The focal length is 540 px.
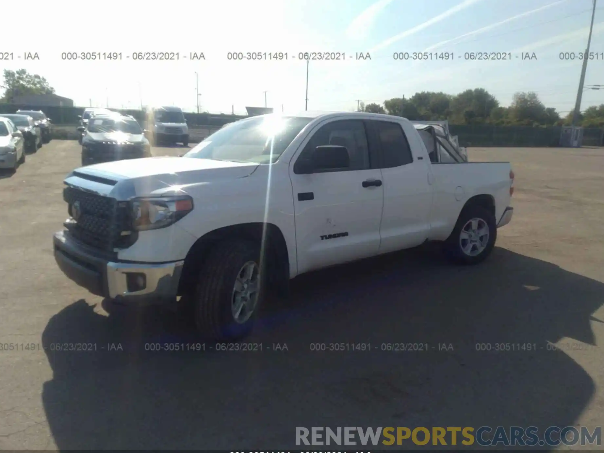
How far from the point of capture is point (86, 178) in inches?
177

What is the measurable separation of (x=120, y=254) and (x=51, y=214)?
20.8 feet

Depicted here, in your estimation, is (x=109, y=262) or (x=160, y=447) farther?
(x=109, y=262)

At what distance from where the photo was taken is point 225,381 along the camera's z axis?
12.7 ft

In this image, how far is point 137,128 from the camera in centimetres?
1889

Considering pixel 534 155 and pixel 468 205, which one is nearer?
pixel 468 205

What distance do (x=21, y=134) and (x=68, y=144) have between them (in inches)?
388

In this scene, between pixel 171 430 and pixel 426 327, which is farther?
pixel 426 327

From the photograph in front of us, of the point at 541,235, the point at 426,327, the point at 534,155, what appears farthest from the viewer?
the point at 534,155

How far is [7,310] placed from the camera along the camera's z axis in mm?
4972

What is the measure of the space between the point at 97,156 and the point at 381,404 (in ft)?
50.1

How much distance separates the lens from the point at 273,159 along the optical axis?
4.77 m

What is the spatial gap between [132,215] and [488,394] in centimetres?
287

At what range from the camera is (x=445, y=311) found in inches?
210

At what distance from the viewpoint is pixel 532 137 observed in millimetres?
50601

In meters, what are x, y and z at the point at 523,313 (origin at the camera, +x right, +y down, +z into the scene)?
(2.23, 0.87, 5.37)

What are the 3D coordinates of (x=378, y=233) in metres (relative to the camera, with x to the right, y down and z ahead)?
(0.79, 0.07, 5.54)

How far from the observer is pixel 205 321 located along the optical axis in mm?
4181

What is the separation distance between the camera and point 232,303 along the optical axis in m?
4.32

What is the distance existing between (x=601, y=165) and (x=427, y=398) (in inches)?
1016

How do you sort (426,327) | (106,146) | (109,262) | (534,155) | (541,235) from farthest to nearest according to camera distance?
(534,155) > (106,146) > (541,235) > (426,327) > (109,262)

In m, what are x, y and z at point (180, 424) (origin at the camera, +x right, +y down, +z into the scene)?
(-0.75, 1.23, 3.32)

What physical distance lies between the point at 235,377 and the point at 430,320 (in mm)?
2088
